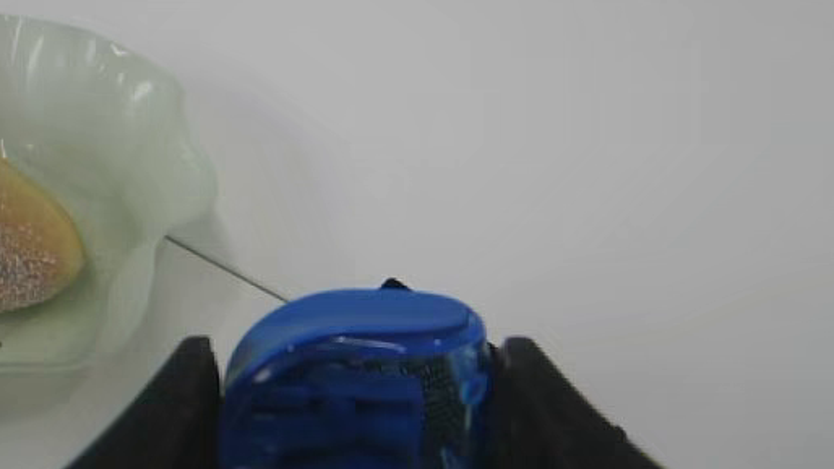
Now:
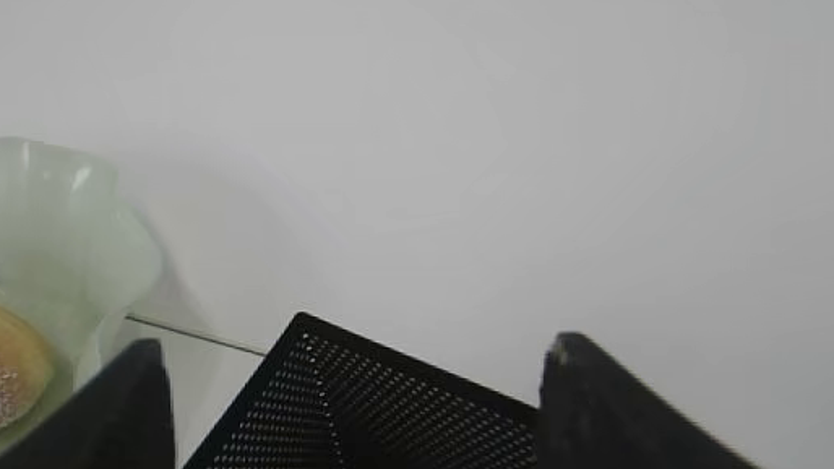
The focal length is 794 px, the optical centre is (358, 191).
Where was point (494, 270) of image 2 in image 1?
[514, 277]
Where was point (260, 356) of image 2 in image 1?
[279, 299]
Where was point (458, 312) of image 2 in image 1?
[474, 308]
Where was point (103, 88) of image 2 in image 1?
[159, 0]
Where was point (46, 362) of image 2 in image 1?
[80, 255]
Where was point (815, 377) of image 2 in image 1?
[789, 448]
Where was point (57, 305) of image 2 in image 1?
[88, 203]
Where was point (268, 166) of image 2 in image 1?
[313, 122]
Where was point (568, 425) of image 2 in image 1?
on the gripper
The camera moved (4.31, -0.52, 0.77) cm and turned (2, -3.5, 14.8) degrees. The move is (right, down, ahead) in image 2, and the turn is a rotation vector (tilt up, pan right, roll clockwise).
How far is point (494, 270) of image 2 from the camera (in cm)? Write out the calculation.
In image 1: (514, 277)
Lens distortion: small
Without the rotation = (514, 277) rotated by (-2, 3.5, -14.8) degrees = (586, 256)
Shift in x = 586 - 494 = 92 px
Pixels from centre = 586 - 358 = 228 px
Depth = (focal length * move right - pixels from centre * move ahead) / shift = (794 * 4.31 - 228 * 0.77) / 92 = (3422.14 - 175.56) / 92 = 3246.58 / 92 = 35.3 cm
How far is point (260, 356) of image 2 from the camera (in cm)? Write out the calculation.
In image 1: (279, 299)
Lens distortion: small
Without the rotation = (279, 299) rotated by (-2, 3.5, -14.8) degrees = (361, 337)
Shift in x = 361 - 260 = 101 px
Pixels from centre = 361 - 358 = 3 px
Depth = (focal length * move right - pixels from centre * move ahead) / shift = (794 * 4.31 - 3 * 0.77) / 101 = (3422.14 - 2.31) / 101 = 3419.83 / 101 = 33.9 cm
